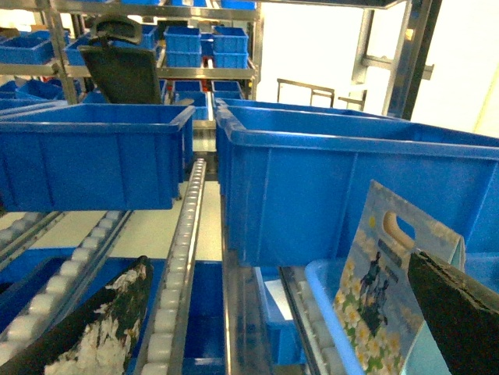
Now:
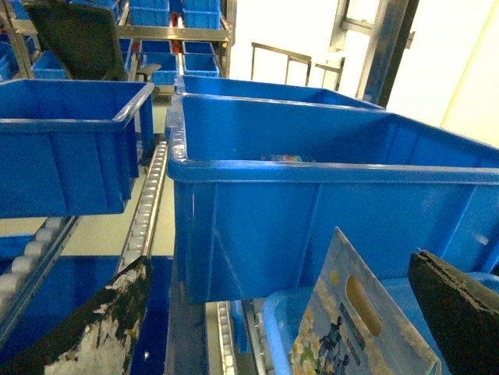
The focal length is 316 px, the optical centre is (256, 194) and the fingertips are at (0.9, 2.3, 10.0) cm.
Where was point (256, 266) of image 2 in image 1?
[299, 236]
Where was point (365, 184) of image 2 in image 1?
[395, 156]
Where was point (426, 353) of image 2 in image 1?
[452, 236]
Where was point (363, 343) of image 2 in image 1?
[399, 261]
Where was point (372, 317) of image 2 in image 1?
[406, 238]
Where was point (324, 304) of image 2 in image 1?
[363, 248]
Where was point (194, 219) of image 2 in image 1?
[250, 182]
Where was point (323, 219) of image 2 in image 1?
[358, 190]
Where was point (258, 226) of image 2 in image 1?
[302, 193]
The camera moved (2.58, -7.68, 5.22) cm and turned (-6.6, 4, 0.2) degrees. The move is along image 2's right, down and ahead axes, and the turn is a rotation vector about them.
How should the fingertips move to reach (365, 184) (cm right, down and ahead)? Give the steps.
Same point in image 1: (395, 156)
Lens distortion: small
Corrected for the turn = (395, 156) rotated by (6.6, -4, -0.2) degrees = (372, 120)
Disparity in y = 120 − 184 = -64 px
Pixels from centre = 120 − 194 = -74 px
Depth = (focal length × move down − pixels from centre × move ahead) ÷ disparity = (316 × (-7.68) − (-74) × 5.22) ÷ (-64) = (-2426.88 − (-386.28)) ÷ (-64) = -2040.6 ÷ (-64) = 31.9 cm
Right of the camera = (x − centre x) × depth ÷ focal length = (365 − 256) × 31.9 ÷ 316 = 11.0 cm
Down from the camera = (y − centre y) × depth ÷ focal length = (184 − 194) × 31.9 ÷ 316 = -1.0 cm
Offset = (right, down, depth) − fingertips = (11.0, -1.0, 31.9) − (0.9, 2.3, 10.0) = (10.1, -3.3, 21.9) cm
Is that point where the fingertips would close? no
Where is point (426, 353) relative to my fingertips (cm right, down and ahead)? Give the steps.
Same point in image 1: (452, 236)
Lens distortion: small
Corrected for the turn = (452, 236) rotated by (6.6, -4, -0.2) degrees = (421, 198)
Disparity in y = 198 − 353 = -155 px
Pixels from centre = 198 − 194 = 4 px
Depth = (focal length × move down − pixels from centre × move ahead) ÷ disparity = (316 × (-7.68) − 4 × 5.22) ÷ (-155) = (-2426.88 − 20.88) ÷ (-155) = -2447.76 ÷ (-155) = 15.8 cm
Right of the camera ≈ 8.6 cm
Down from the camera ≈ 8.1 cm
Offset = (right, down, depth) − fingertips = (8.6, 8.1, 15.8) − (0.9, 2.3, 10.0) = (7.7, 5.8, 5.8) cm
Is that point where the fingertips would close? no
